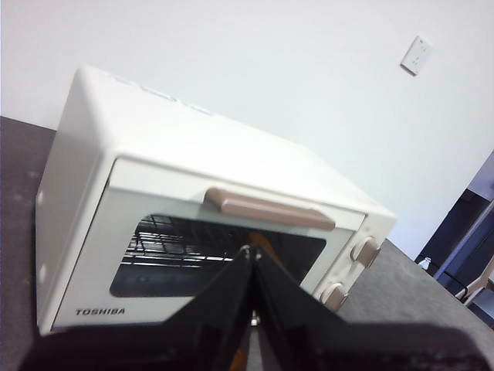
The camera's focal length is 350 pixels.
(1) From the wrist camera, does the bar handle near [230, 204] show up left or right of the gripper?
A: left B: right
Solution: A
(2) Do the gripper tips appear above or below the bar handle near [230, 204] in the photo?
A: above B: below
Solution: B
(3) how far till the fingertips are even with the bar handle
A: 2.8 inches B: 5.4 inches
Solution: B
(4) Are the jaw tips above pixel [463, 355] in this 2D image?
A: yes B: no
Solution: A
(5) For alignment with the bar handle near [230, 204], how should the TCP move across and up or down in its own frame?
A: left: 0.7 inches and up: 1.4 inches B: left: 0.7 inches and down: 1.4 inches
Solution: B
